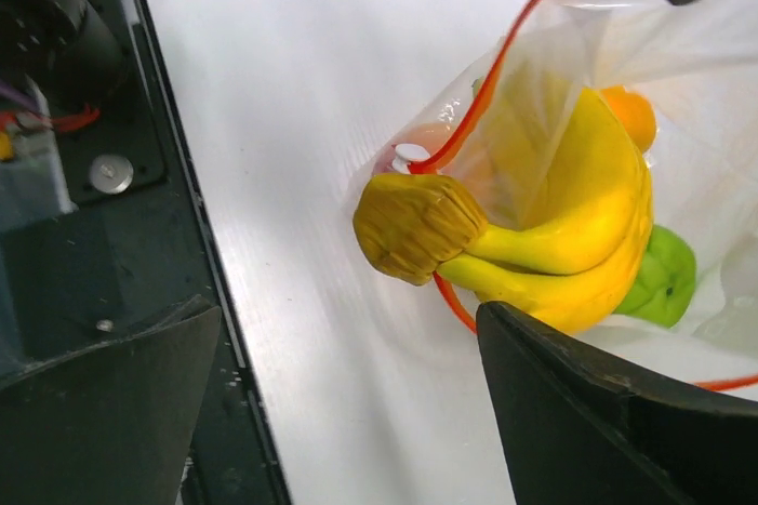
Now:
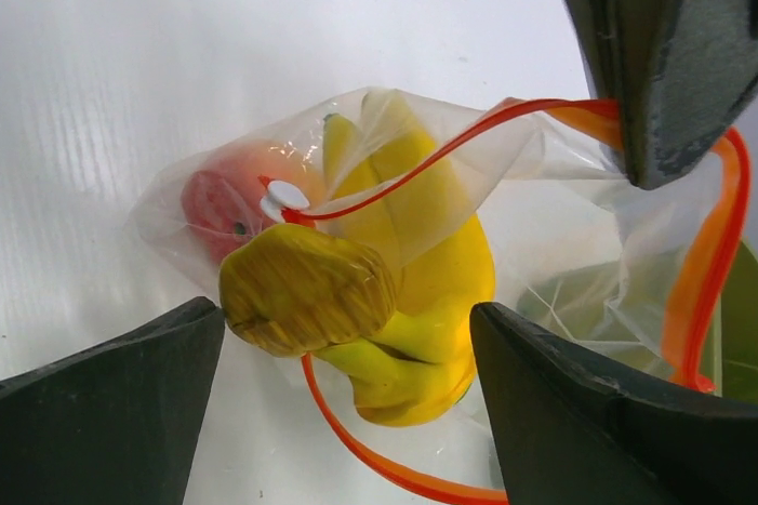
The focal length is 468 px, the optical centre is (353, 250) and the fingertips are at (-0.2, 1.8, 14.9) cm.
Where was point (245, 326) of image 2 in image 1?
[379, 261]
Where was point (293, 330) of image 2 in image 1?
[408, 256]
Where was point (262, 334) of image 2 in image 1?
[391, 265]
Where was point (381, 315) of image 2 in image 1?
[465, 229]
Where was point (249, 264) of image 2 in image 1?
[363, 212]
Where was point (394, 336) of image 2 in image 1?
[497, 250]
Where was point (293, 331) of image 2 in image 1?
[408, 257]
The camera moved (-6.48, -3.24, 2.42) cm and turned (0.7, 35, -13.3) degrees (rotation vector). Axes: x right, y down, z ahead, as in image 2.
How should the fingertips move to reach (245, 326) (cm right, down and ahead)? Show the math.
Same point in image 1: (379, 261)
Lens distortion: small
Corrected for the turn = (379, 261) rotated by (-0.7, -35, 13.3) degrees = (61, 238)
Disparity in x = 61 − 245 = -184 px
Pixels from centre = 61 − 353 = -292 px
Depth = (focal length × move right − pixels from centre × move ahead) ÷ disparity = (468 × (-6.48) − (-292) × 2.42) ÷ (-184) = (-3032.64 − (-706.64)) ÷ (-184) = -2326 ÷ (-184) = 12.6 cm
Right of the camera = (x − centre x) × depth ÷ focal length = (245 − 353) × 12.6 ÷ 468 = -2.9 cm
Down from the camera = (y − centre y) × depth ÷ focal length = (326 − 250) × 12.6 ÷ 468 = 2.0 cm
From the fingertips = (right, down, depth) − fingertips = (-2.9, 2.0, 12.6) − (-0.2, 1.8, 14.9) = (-2.7, 0.2, -2.3) cm
Between the fingers? maybe
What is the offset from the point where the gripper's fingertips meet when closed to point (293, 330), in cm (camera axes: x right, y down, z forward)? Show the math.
Same point in image 1: (408, 256)
Lens distortion: small
Corrected for the turn = (408, 256) rotated by (-0.7, -35, 13.3) degrees = (100, 240)
Disparity in x = 100 − 293 = -193 px
Pixels from centre = 100 − 353 = -253 px
Depth = (focal length × move right − pixels from centre × move ahead) ÷ disparity = (468 × (-6.48) − (-253) × 2.42) ÷ (-193) = (-3032.64 − (-612.26)) ÷ (-193) = -2420.38 ÷ (-193) = 12.5 cm
Right of the camera = (x − centre x) × depth ÷ focal length = (293 − 353) × 12.5 ÷ 468 = -1.6 cm
Down from the camera = (y − centre y) × depth ÷ focal length = (330 − 250) × 12.5 ÷ 468 = 2.1 cm
From the fingertips = (right, down, depth) − fingertips = (-1.6, 2.1, 12.5) − (-0.2, 1.8, 14.9) = (-1.4, 0.3, -2.4) cm
Between the fingers? maybe
